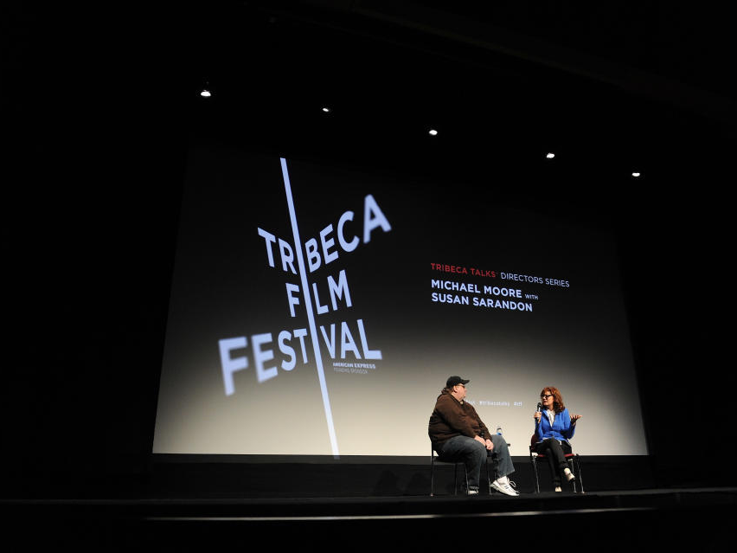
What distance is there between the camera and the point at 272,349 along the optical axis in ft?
14.1

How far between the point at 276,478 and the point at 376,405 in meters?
1.00

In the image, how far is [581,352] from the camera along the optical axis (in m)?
5.43

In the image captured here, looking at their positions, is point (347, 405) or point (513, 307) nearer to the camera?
point (347, 405)

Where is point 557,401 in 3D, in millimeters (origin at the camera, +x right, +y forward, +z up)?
(1450, 4087, -956)

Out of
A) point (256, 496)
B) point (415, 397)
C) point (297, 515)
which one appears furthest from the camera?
point (415, 397)

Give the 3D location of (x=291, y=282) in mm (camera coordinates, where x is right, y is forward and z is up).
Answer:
(-648, 4485, -51)

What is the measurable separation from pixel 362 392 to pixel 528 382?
1.71 metres

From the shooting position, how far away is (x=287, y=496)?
3.98 meters

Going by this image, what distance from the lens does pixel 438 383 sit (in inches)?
189

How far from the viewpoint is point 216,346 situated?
13.6 feet

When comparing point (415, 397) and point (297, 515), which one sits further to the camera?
point (415, 397)

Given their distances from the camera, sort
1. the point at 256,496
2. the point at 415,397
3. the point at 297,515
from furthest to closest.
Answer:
the point at 415,397, the point at 256,496, the point at 297,515

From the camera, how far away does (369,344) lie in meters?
4.61

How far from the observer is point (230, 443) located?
4002 millimetres

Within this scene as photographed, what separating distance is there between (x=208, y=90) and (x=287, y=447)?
2944mm

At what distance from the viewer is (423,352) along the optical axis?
4.80 meters

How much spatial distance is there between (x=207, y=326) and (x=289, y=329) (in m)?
0.64

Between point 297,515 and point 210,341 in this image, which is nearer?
point 297,515

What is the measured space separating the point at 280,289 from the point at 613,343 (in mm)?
3587

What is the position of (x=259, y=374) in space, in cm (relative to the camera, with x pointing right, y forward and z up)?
(-86, 420, -77)

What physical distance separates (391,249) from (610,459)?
2956mm

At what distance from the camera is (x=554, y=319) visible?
17.6ft
